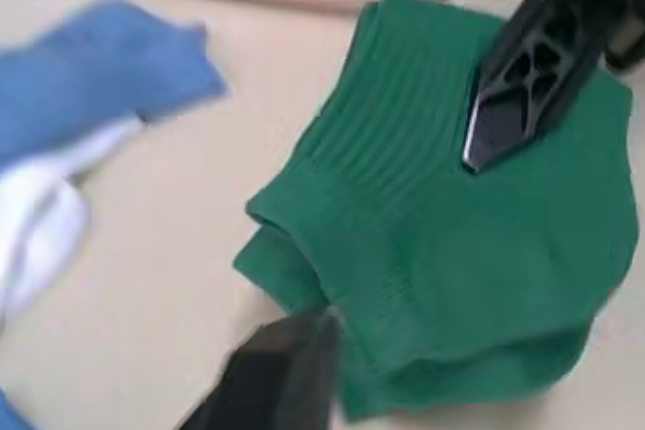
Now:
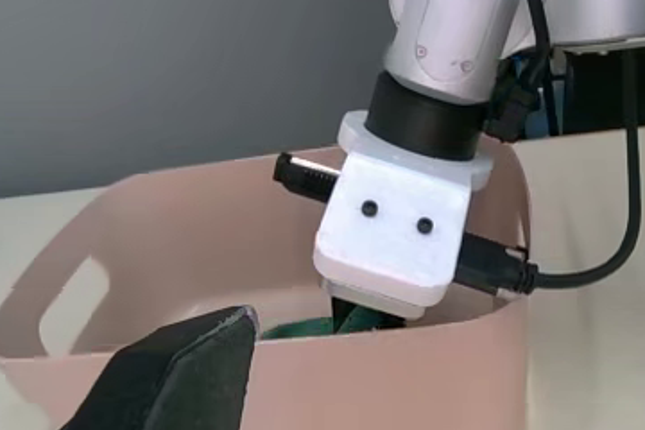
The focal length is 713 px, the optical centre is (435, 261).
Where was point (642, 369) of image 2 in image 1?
hidden
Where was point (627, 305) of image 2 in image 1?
out of view
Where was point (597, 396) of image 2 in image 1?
hidden
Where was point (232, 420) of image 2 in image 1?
on the gripper
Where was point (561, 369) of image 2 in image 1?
out of view
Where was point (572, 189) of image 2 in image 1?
out of view
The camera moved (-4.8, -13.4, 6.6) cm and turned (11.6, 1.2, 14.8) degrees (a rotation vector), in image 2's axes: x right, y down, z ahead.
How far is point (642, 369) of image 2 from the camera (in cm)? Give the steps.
Match in image 1: hidden, so can't triangulate
Estimated depth: about 35.1 cm
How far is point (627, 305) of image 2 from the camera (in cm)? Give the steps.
Match in image 1: out of view, so can't triangulate
Estimated depth: about 39.1 cm
